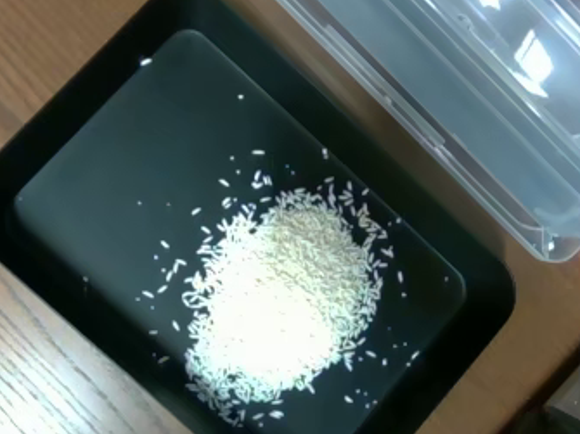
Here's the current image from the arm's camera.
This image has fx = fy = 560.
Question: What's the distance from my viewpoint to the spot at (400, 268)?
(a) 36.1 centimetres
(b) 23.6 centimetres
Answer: a

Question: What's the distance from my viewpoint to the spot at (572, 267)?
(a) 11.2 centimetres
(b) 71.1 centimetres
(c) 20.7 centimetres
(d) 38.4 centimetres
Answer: d

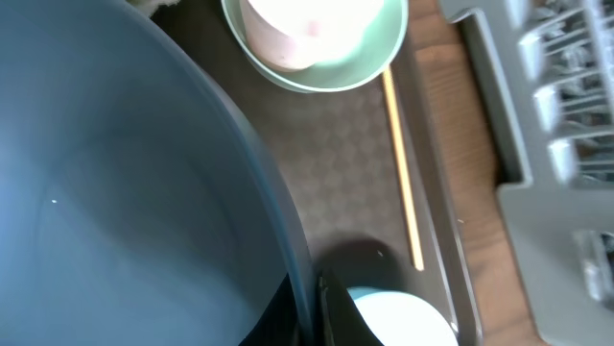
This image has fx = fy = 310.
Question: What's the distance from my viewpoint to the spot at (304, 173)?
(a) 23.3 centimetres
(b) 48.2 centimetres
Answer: a

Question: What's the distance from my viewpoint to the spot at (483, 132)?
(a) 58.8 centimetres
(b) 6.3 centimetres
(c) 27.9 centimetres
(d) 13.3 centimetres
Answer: c

